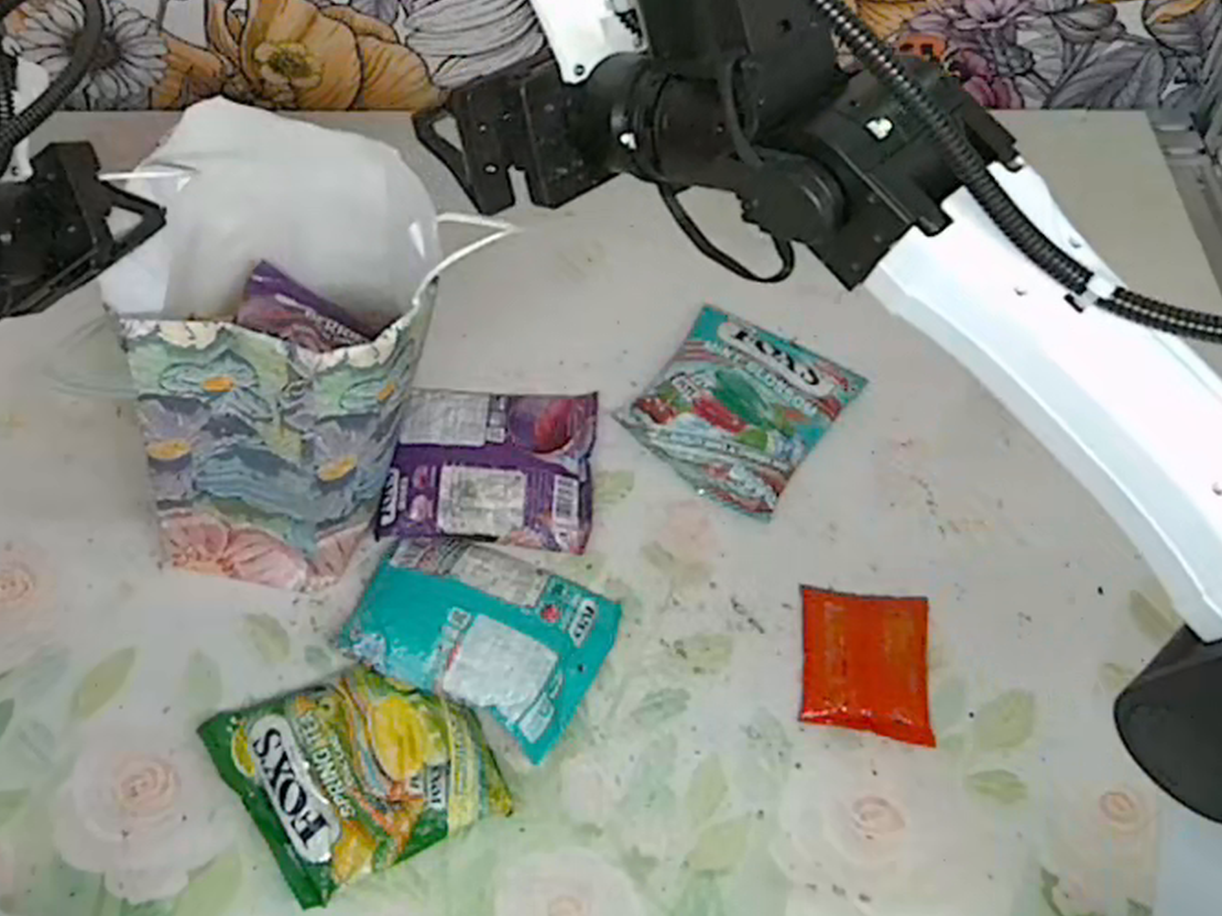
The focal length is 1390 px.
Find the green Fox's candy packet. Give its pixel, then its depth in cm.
(367, 757), 84.5 cm
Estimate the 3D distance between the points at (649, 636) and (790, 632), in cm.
9.6
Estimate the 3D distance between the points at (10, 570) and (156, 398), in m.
0.251
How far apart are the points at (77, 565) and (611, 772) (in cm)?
39.2
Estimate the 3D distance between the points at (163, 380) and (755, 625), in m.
0.429
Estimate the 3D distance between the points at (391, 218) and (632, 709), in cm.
35.6
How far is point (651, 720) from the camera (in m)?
0.899
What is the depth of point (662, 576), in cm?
96.3
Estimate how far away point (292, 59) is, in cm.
122.9
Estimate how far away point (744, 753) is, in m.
0.886
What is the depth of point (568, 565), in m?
0.964
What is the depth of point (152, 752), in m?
0.879
